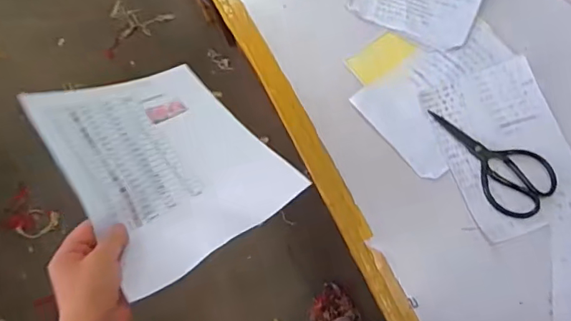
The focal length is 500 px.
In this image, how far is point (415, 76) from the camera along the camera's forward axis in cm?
88.9

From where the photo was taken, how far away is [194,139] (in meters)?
0.633

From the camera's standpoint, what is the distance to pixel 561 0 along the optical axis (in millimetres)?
915

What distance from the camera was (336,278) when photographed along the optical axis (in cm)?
140.9

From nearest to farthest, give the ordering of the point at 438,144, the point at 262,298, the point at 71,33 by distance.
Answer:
the point at 438,144 → the point at 262,298 → the point at 71,33

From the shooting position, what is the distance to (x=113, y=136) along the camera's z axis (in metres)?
0.613

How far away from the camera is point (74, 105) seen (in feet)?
2.037

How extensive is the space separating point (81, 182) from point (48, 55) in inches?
55.19

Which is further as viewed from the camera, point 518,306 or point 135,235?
point 518,306

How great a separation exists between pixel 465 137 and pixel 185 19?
4.042 feet

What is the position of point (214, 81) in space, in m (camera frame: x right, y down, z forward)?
(-0.231, -0.264, 1.709)

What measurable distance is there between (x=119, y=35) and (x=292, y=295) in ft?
3.507

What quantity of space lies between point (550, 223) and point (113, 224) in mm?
645

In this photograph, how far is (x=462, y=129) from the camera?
84.2 centimetres

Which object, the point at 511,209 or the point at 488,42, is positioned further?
the point at 488,42

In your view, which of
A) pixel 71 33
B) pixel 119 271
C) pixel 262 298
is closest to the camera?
pixel 119 271

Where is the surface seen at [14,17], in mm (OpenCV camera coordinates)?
(-927, -494, 1870)

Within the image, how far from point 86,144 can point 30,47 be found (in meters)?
1.402

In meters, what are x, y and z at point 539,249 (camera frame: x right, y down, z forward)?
(0.406, 0.143, 0.745)

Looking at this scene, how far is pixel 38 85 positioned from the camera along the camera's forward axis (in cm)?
174.0

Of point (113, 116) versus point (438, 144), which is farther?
point (438, 144)

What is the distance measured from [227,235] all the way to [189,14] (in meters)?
1.417

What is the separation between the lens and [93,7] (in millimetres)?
1846
